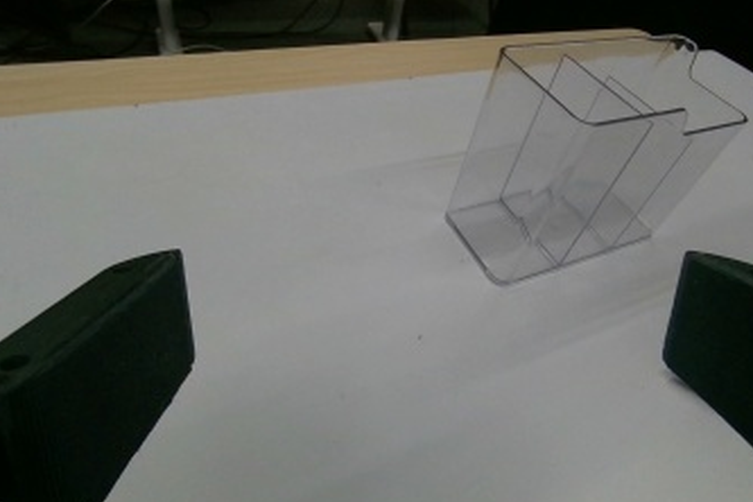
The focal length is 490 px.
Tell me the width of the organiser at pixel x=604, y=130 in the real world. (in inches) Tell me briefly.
Close to 5.6 inches.

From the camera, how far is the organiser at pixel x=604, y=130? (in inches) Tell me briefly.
It's 7.6 inches away.

